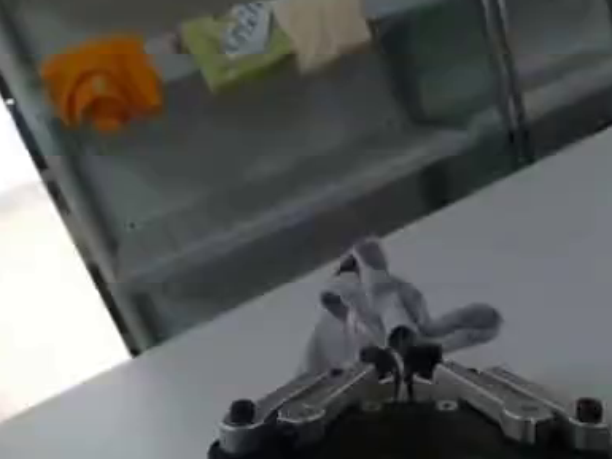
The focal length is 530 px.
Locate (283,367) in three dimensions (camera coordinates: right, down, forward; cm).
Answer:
(-1.8, 11.8, 45.3)

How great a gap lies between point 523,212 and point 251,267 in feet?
3.384

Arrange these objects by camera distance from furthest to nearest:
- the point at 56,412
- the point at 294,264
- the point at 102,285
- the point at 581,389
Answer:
the point at 294,264 → the point at 102,285 → the point at 56,412 → the point at 581,389

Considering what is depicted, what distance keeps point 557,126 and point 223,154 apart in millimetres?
1189

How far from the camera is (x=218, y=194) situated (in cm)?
148.4

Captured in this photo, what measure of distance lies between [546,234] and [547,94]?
106.4 centimetres

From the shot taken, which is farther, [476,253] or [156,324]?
[156,324]

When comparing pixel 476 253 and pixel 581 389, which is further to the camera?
pixel 476 253

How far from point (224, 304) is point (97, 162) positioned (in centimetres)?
49.7

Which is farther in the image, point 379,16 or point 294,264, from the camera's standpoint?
point 294,264

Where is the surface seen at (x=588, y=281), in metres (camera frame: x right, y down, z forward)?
(0.233, 0.043, 0.408)

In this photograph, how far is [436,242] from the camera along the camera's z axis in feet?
1.923

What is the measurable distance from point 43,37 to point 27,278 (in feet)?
2.185

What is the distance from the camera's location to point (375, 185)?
1.205 m

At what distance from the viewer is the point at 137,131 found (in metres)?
1.391

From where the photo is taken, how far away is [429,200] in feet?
5.464

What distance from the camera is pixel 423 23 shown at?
1.352 metres

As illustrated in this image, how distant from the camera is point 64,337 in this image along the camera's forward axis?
162.9cm

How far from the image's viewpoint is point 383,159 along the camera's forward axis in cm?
129.0

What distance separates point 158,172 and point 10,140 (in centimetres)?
40.8

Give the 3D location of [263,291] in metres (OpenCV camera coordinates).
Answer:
(-0.119, 0.179, 1.541)

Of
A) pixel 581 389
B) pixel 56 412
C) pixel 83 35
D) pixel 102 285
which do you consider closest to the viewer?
pixel 581 389

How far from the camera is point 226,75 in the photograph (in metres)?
1.056
